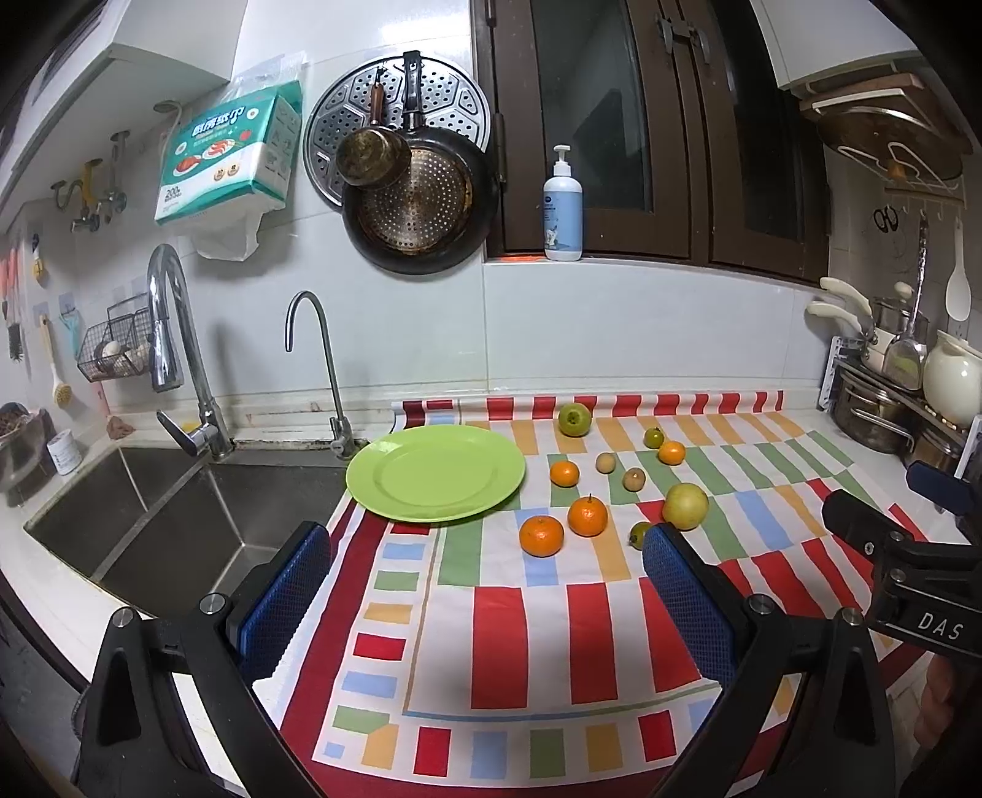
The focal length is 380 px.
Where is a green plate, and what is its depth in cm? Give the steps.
Position in the image: (441, 472)
Opposite edges: (347, 473), (523, 473)
Size in pixels = 523 - 347 = 176 px
Actual size ≈ 21.5 cm
Depth = focal length * actual size / size in pixels = 380 * 21.5 / 176 = 46.4 cm
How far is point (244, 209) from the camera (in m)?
0.400
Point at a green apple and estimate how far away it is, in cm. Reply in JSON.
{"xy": [574, 417], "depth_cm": 53.0}
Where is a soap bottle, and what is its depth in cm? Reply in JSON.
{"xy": [560, 192], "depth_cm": 47.5}
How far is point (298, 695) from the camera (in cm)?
19.8
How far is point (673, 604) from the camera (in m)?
0.085
